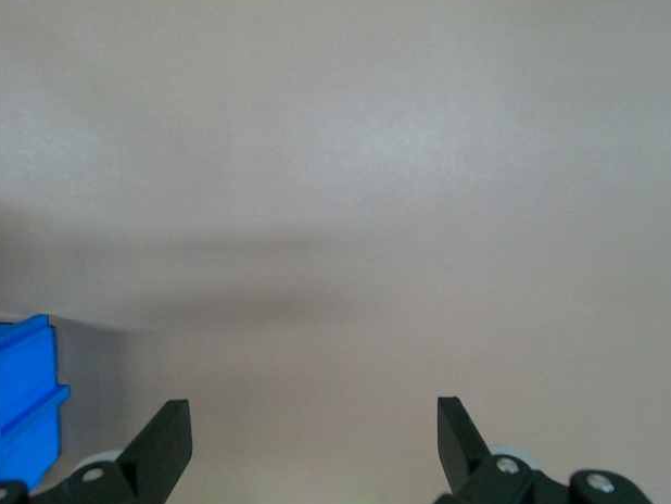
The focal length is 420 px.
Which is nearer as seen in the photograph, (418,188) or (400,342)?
(418,188)

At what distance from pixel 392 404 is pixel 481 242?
29.3 centimetres

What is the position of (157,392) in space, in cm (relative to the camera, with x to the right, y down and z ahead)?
(-28.3, 22.5, 67.2)

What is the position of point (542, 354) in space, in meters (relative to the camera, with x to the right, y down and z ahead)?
(0.328, 0.163, 0.657)

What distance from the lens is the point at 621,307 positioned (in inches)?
25.29

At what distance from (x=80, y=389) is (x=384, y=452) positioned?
1.643ft

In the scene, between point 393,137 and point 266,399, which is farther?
point 266,399

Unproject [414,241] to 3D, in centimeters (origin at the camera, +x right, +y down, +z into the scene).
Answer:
(11.8, -1.5, 62.8)

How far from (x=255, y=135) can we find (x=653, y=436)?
2.617 ft

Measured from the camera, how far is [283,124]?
600mm

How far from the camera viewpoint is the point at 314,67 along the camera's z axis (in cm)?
58.6

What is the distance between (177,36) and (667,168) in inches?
28.74

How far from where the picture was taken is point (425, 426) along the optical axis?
67.9cm

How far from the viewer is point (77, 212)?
2.047ft

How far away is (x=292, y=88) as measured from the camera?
591mm

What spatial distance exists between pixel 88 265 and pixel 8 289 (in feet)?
0.433

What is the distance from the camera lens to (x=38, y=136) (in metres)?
0.606

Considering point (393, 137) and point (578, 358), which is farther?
point (578, 358)

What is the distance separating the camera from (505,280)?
637mm

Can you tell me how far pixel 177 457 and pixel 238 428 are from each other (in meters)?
0.595

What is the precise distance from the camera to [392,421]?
678 mm
